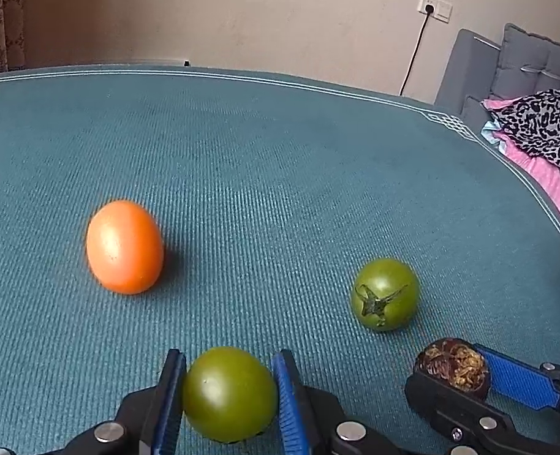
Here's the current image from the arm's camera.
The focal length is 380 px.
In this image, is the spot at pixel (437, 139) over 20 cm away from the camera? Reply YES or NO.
YES.

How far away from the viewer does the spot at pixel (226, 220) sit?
21.5 cm.

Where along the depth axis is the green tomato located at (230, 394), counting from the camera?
9.9 cm.

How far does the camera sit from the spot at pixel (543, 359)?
19.4 cm.

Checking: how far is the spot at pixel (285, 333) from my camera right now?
16.7 cm.

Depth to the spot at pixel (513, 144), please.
129.3 cm.

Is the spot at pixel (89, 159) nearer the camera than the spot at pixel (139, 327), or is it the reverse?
The spot at pixel (139, 327).

